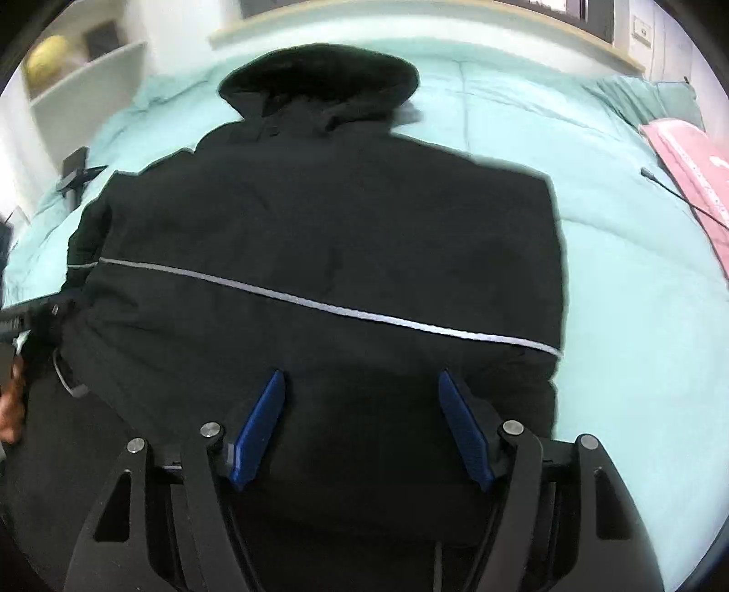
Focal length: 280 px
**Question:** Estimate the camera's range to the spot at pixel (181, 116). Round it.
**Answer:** 47 cm

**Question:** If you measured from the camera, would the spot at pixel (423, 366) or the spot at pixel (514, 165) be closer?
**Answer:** the spot at pixel (423, 366)

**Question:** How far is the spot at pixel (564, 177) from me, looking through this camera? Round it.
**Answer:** 22 cm

